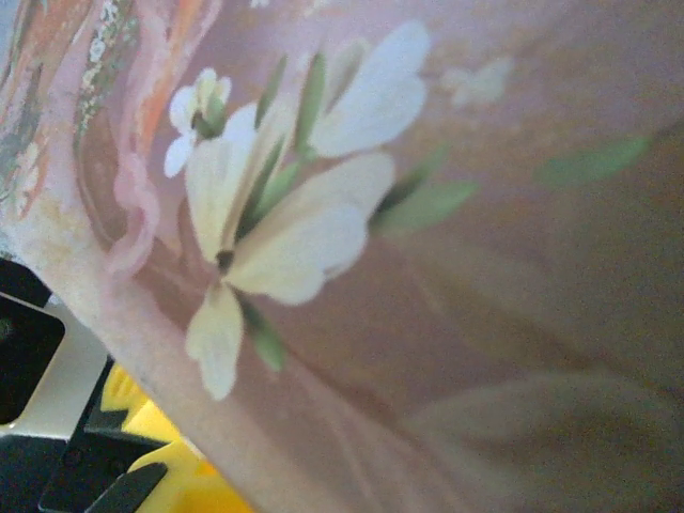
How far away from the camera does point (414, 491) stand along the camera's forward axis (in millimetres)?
58

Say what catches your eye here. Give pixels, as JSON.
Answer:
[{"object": "white flower", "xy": [277, 224]}]
